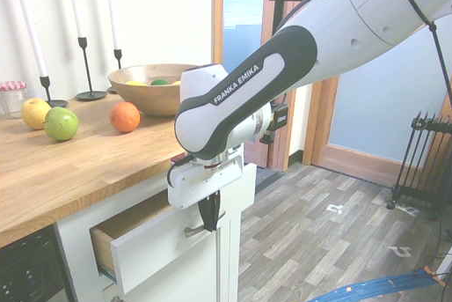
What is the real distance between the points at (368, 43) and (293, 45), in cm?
8.4
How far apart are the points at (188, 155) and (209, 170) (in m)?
0.06
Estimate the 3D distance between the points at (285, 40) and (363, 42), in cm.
8.7
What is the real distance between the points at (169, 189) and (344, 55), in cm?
37.9
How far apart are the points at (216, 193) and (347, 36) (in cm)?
41.7
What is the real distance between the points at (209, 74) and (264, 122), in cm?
12.6
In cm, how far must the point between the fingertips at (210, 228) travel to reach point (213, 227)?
1.4
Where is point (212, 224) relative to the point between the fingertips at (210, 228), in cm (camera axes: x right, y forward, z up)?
0.3, -1.8, 1.2
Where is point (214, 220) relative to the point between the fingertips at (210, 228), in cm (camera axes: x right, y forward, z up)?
0.7, -1.6, 1.9
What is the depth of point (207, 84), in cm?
59.4
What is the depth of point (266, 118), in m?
0.57
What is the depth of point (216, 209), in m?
0.75
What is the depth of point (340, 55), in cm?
39.9
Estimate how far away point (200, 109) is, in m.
0.50
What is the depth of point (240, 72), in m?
0.45
